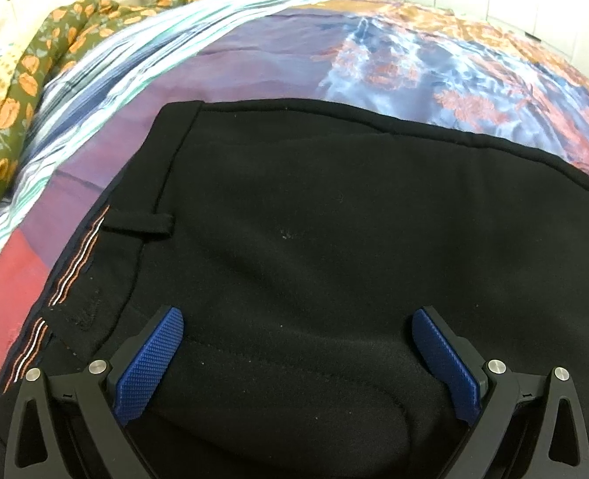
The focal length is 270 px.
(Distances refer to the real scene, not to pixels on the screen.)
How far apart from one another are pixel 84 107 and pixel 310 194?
13.61 inches

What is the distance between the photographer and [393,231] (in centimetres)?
12.4

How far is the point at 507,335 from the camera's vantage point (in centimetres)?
9.1

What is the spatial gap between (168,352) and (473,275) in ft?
0.461

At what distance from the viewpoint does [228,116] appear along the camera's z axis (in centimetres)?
17.8

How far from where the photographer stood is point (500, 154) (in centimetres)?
14.1

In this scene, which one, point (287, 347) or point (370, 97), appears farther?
point (370, 97)

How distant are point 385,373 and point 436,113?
0.185 meters

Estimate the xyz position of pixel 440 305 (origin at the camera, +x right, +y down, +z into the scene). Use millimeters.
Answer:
(66, 30, 105)

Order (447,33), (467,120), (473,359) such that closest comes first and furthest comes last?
(473,359), (467,120), (447,33)

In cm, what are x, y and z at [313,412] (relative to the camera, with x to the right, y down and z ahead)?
(0.7, 6.4, 8.4)

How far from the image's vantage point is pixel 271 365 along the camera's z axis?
0.322 feet

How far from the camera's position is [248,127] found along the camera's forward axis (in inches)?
6.65

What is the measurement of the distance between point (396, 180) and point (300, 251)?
6.7 cm

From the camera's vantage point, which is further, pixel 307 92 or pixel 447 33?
pixel 447 33

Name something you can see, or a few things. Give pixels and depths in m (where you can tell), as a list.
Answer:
- striped sheet [133,55]: 0.279 m
- floral pillows [15,85]
- patterned bedspread [454,51]: 0.281 m

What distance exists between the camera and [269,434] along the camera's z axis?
0.258ft

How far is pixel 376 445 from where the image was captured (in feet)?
0.236
